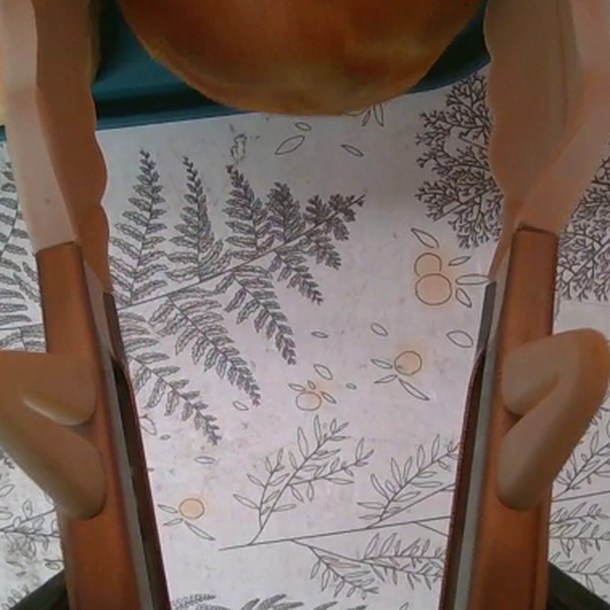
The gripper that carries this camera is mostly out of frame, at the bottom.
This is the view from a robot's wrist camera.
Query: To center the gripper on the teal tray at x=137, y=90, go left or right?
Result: Left.
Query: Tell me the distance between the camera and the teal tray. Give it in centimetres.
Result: 17.2 cm.
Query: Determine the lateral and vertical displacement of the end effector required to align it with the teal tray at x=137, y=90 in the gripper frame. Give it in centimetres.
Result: 4.5 cm left; 6.4 cm up.
